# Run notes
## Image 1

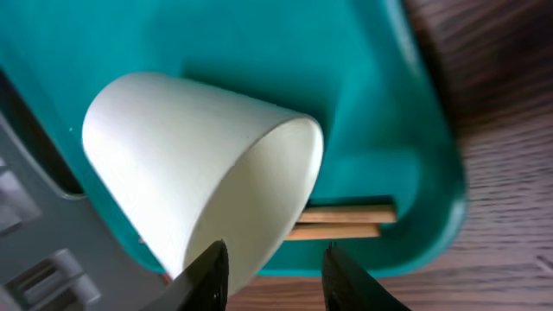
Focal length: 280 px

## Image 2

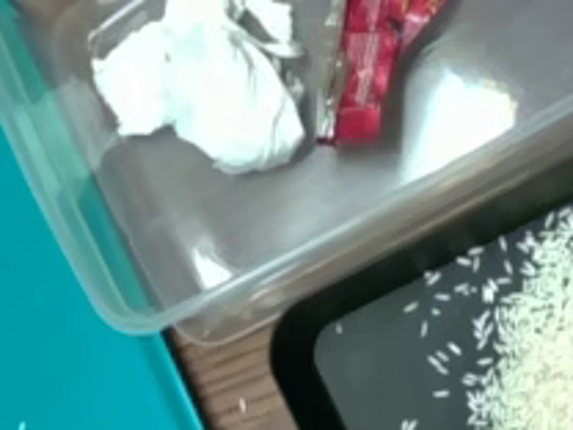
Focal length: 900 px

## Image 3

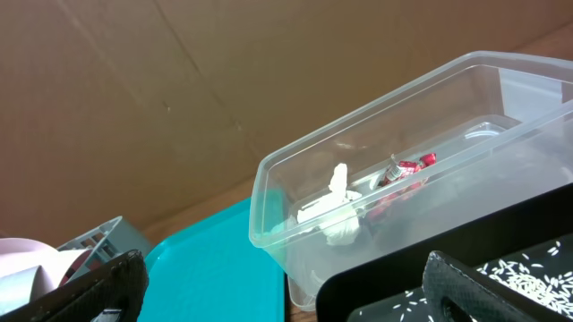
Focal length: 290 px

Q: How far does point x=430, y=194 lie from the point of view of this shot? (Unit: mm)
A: 234 mm.
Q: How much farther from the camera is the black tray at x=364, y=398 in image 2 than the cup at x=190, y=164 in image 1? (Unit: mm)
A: 310 mm.
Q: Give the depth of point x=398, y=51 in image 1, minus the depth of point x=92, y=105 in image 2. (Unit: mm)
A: -355 mm.
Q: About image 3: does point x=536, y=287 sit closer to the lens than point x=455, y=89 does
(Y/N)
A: Y.
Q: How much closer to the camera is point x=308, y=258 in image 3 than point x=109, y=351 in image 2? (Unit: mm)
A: 166 mm.
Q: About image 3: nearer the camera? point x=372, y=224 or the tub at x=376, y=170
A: Point x=372, y=224.
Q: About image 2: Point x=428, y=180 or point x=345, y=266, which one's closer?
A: Point x=428, y=180.
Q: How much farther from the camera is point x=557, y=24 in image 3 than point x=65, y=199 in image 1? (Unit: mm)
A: 255 mm.
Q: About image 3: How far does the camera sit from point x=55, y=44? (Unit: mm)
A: 547 mm.
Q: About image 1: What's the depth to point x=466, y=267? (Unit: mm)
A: 120 mm.
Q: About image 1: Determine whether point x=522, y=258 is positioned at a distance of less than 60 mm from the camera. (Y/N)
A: N.
